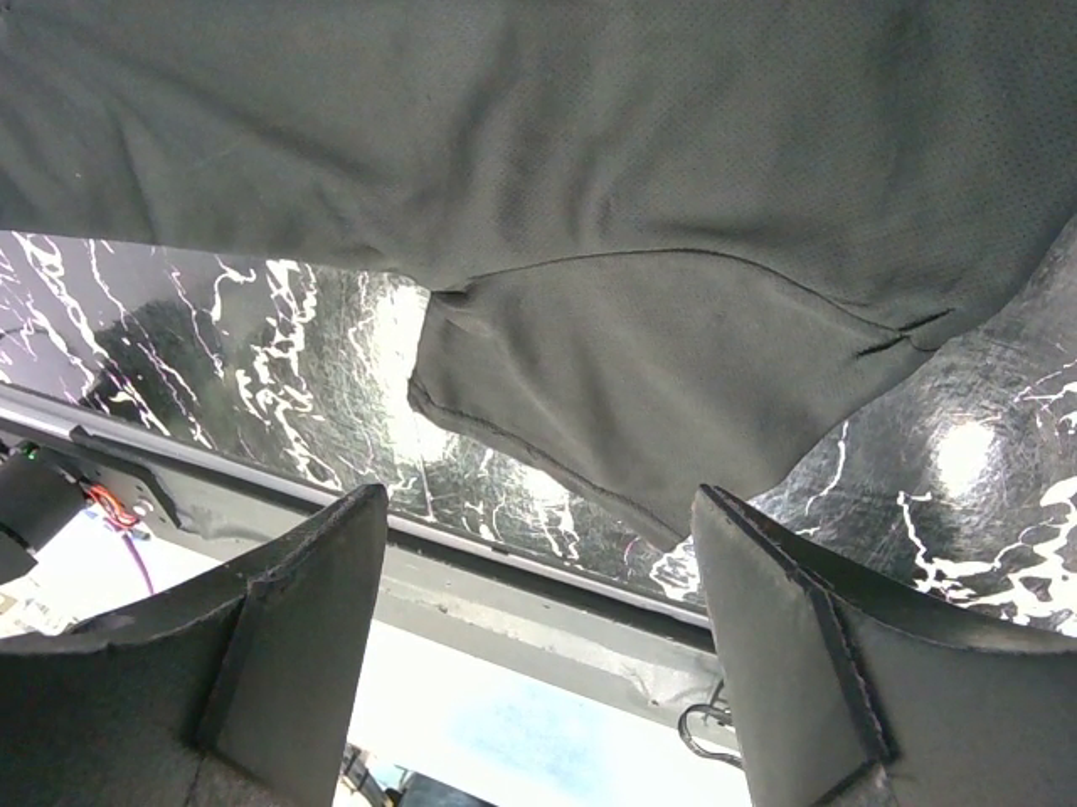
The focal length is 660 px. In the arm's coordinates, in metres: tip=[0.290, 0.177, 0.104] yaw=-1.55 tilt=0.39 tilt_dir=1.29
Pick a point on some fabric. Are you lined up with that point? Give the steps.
Fabric: at (697, 222)
Where the gripper would land: (646, 279)
Gap right in the image: about 0.013 m
Gap up in the image: about 0.023 m
Image right, in the arm's axes = (cos(yaw), sin(yaw)) = (cos(-1.55), sin(-1.55)) = (0.021, -1.000)
Image up, in the arm's axes = (-sin(yaw), cos(yaw)) = (1.000, 0.021)
Move = gap right * image right + gap up * image up = 0.013 * (0.021, -1.000) + 0.023 * (1.000, 0.021) = (0.023, -0.013) m
Goal = tip + move = (0.290, 0.177) + (0.023, -0.013) = (0.313, 0.164) m
Length of the move = sqrt(0.023^2 + (-0.013)^2) = 0.026 m
Lined up (within 0.02 m)? 0.026 >= 0.02, so no
